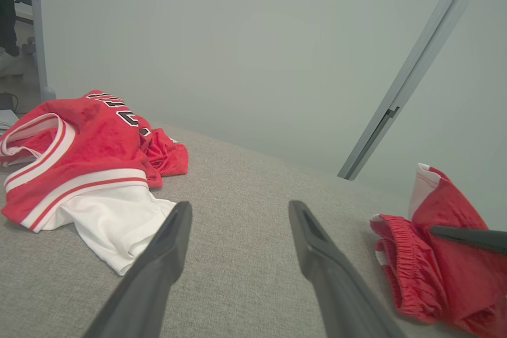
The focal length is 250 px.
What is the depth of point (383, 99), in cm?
68.3
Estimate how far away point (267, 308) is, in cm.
21.5
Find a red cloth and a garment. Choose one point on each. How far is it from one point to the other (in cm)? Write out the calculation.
Red cloth: pixel (451, 278), depth: about 22.8 cm
Garment: pixel (98, 153), depth: about 24.7 cm
Offset across the image: about 36.8 cm
Depth offset = 24.7 - 22.8 = 1.9 cm
Total distance = sqrt(offset across the image^2 + depth offset^2) = sqrt(36.8^2 + 1.9^2) = 36.8 cm
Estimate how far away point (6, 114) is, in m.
0.975
